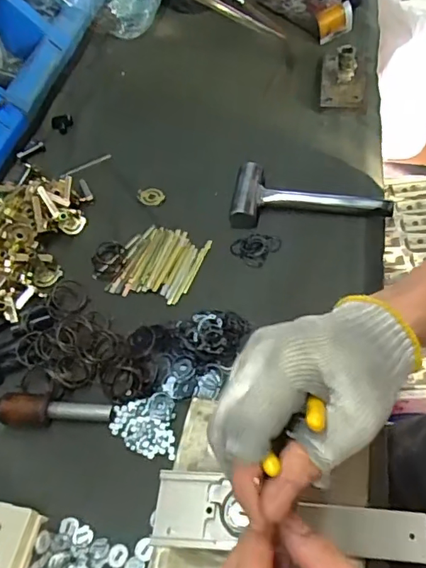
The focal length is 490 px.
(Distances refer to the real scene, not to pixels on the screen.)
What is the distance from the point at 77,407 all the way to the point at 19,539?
99 millimetres

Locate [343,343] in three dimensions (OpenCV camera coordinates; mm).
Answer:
(74, 33, 278)

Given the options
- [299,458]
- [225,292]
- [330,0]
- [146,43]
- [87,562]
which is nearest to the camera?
[299,458]

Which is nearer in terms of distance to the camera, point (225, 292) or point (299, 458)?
point (299, 458)

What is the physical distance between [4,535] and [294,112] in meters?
0.53

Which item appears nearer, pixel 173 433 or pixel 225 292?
pixel 173 433

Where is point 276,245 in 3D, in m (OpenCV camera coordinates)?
(0.069, -0.043, 0.526)

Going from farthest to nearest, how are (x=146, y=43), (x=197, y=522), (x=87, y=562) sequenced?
(x=146, y=43)
(x=87, y=562)
(x=197, y=522)

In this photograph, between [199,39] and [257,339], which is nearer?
[257,339]

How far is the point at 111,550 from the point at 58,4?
71.2 centimetres

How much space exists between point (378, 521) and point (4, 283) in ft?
1.30

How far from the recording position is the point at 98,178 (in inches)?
23.85

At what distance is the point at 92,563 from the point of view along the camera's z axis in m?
0.40

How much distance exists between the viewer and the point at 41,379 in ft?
1.57

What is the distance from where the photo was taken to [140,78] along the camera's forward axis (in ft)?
2.35

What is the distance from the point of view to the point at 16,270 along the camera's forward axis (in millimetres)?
522

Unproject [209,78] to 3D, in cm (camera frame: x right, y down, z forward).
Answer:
(-0.5, -29.8, 68.5)

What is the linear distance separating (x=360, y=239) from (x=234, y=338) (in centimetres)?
17.3

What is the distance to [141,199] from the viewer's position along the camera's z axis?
59.0 centimetres

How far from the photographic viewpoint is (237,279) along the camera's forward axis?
51.1 centimetres

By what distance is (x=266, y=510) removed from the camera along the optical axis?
0.839 ft

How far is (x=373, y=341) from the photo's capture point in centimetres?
29.0

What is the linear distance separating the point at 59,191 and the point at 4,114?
0.15 m
